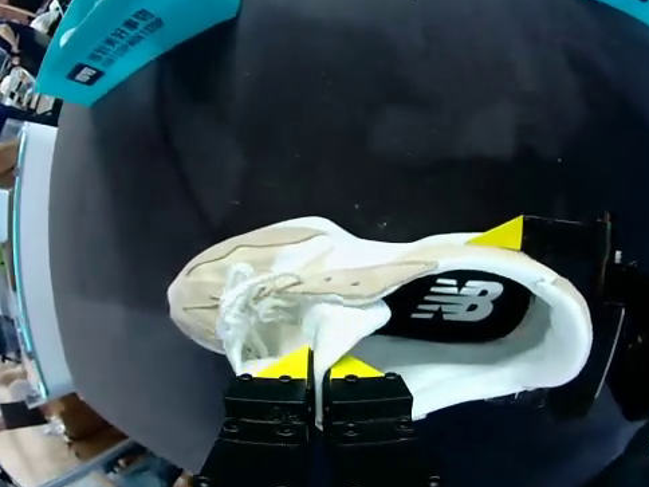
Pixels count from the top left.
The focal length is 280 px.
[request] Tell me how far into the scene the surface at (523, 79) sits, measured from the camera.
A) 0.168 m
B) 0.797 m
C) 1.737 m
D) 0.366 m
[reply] A
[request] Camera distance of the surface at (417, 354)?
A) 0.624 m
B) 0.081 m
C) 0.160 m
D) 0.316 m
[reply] C
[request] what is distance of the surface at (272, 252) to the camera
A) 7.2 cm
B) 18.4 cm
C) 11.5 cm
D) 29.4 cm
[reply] B
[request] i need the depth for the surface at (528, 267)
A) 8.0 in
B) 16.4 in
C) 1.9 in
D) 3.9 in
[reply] D
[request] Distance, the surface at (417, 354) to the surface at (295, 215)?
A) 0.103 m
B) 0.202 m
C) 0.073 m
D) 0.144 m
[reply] D
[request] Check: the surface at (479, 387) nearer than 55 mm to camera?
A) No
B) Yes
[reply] A
